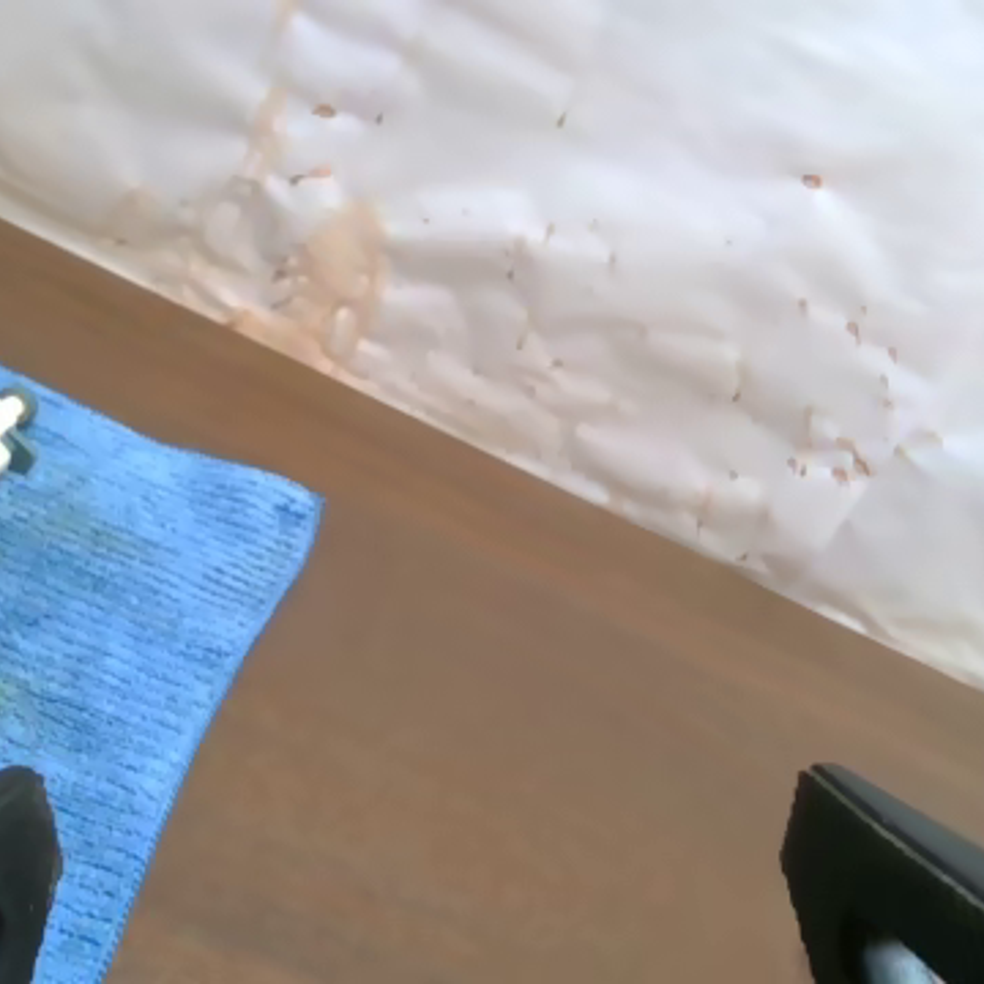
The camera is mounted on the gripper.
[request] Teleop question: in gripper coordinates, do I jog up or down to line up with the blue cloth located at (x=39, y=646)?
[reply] Shift down.
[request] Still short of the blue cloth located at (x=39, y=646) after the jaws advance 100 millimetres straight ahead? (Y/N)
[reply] Y
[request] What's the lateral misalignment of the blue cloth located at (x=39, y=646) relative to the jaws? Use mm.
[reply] 139 millimetres left, roughly.
